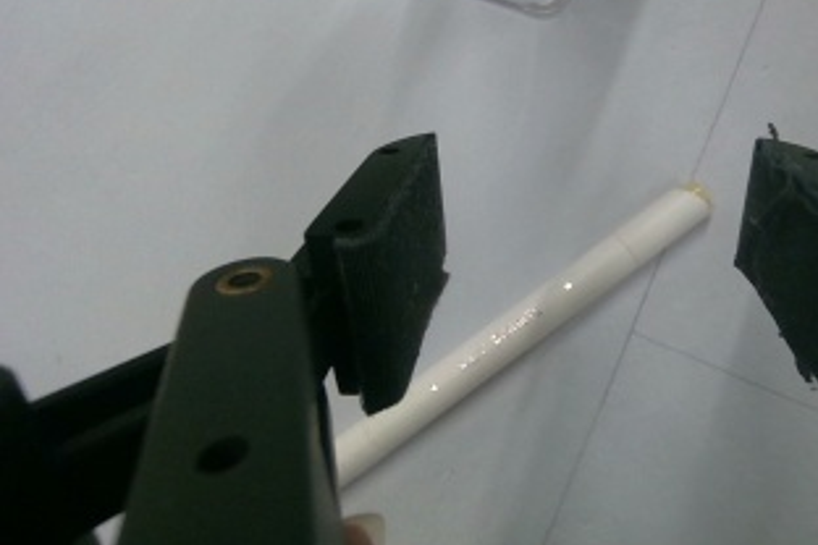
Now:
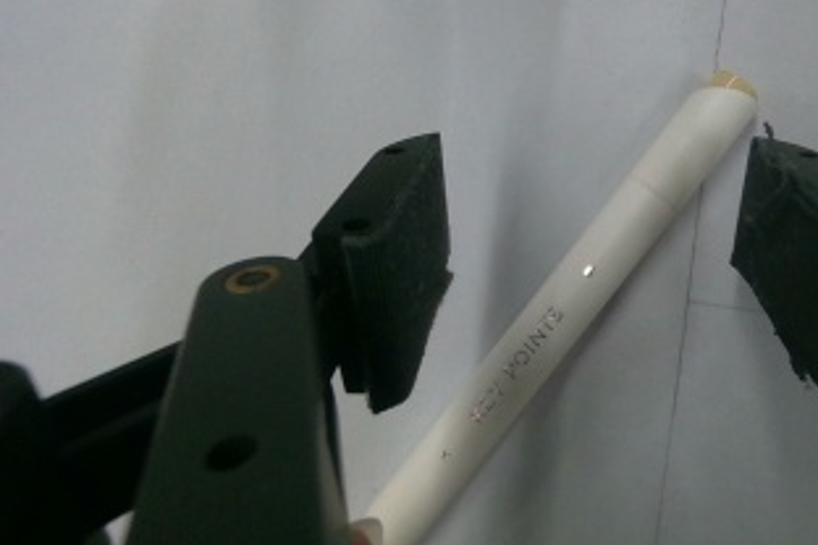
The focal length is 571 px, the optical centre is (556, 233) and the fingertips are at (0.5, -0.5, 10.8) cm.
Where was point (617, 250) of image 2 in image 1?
[591, 279]
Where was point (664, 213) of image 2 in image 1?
[630, 264]
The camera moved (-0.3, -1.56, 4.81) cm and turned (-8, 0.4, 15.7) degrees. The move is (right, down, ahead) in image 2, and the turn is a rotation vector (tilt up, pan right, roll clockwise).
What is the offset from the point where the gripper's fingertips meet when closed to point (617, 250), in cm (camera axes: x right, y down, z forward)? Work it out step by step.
In image 1: (591, 279)
Lens distortion: small
Without the rotation = (591, 279) rotated by (8, -0.4, -15.7) degrees = (587, 189)
Shift in y = 189 - 250 = -61 px
Pixels from centre = 189 - 233 = -44 px
Depth = (focal length * move down - pixels from centre * move ahead) / shift = (571 * (-1.56) - (-44) * 4.81) / (-61) = (-890.76 - (-211.64)) / (-61) = -679.12 / (-61) = 11.1 cm
Right of the camera = (x - centre x) * depth / focal length = (617 - 556) * 11.1 / 571 = 1.2 cm
Down from the camera = (y - centre y) * depth / focal length = (250 - 233) * 11.1 / 571 = 0.3 cm
Offset = (right, down, depth) - fingertips = (1.2, 0.3, 11.1) - (0.5, -0.5, 10.8) = (0.7, 0.8, 0.3) cm
Between the fingers? yes
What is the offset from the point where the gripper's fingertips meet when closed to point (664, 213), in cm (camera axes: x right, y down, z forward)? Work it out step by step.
In image 1: (630, 264)
Lens distortion: small
Without the rotation = (630, 264) rotated by (8, -0.4, -15.7) degrees = (621, 164)
Shift in y = 164 - 213 = -49 px
Pixels from centre = 164 - 233 = -69 px
Depth = (focal length * move down - pixels from centre * move ahead) / shift = (571 * (-1.56) - (-69) * 4.81) / (-49) = (-890.76 - (-331.89)) / (-49) = -558.87 / (-49) = 11.4 cm
Right of the camera = (x - centre x) * depth / focal length = (664 - 556) * 11.4 / 571 = 2.2 cm
Down from the camera = (y - centre y) * depth / focal length = (213 - 233) * 11.4 / 571 = -0.4 cm
Offset = (right, down, depth) - fingertips = (2.2, -0.4, 11.4) - (0.5, -0.5, 10.8) = (1.7, 0.1, 0.6) cm
Between the fingers? maybe
